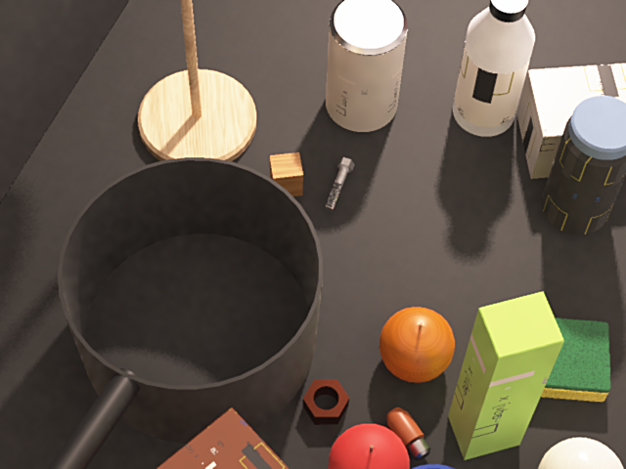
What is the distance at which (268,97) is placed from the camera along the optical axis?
1219mm

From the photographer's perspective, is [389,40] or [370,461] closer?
[370,461]

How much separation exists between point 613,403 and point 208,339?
335mm

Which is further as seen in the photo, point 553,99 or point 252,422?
point 553,99

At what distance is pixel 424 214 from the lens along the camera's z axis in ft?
3.801

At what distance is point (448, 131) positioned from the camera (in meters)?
1.204

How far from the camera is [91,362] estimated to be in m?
0.985

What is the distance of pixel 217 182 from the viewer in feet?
3.507

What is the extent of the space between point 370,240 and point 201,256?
0.146 meters

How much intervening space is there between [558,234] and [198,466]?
457 millimetres

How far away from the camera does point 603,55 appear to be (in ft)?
4.105

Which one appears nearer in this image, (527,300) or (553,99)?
(527,300)

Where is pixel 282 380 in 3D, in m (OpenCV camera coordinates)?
(-0.024, 0.112, 1.007)

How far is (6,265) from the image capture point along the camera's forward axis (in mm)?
1125

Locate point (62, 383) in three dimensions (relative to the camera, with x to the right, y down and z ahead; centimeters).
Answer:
(-20.4, 12.1, 107.1)

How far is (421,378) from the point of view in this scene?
1.048m

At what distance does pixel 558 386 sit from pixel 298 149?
0.319 m

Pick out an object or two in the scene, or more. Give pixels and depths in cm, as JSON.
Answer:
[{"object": "block", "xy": [288, 172], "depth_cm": 113.8}, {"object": "jar", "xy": [587, 166], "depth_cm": 105.6}]
